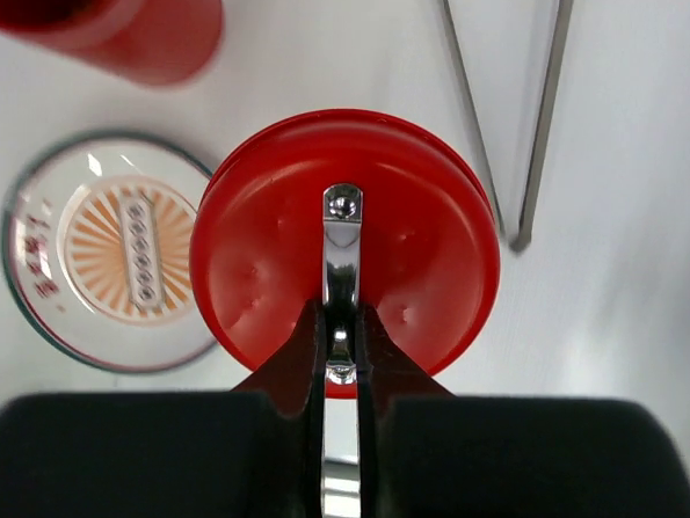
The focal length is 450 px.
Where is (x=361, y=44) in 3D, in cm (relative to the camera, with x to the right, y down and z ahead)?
(1.3, -17.2, 35.9)

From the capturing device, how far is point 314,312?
13.2cm

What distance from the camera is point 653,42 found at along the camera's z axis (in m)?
0.362

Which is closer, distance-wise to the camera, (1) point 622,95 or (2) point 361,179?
(2) point 361,179

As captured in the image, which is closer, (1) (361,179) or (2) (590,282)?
(1) (361,179)

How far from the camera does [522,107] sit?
14.57 inches

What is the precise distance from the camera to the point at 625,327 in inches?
16.12

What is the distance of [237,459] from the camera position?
0.033 metres

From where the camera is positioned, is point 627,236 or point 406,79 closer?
point 406,79

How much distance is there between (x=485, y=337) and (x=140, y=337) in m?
0.306

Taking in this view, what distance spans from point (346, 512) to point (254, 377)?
0.421 meters

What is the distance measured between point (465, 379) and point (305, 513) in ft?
1.233

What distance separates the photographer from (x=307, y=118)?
13.3cm

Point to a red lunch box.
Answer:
(131, 28)

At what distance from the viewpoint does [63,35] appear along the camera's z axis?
211 millimetres

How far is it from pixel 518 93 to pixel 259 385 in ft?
1.194

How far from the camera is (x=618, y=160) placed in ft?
1.246

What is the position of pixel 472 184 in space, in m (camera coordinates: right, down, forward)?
(0.040, -0.023, 0.139)
